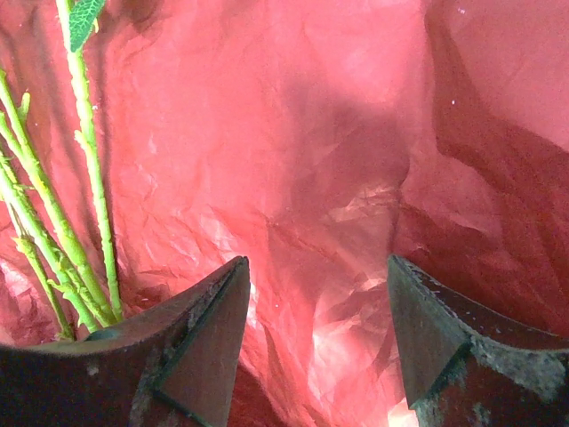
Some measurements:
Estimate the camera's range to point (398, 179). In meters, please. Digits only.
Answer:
0.134
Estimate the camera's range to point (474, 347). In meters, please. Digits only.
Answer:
0.063
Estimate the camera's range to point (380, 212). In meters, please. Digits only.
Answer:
0.140
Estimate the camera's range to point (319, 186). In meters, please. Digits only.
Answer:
0.149
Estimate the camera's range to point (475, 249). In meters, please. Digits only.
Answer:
0.125
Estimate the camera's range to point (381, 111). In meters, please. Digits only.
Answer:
0.130
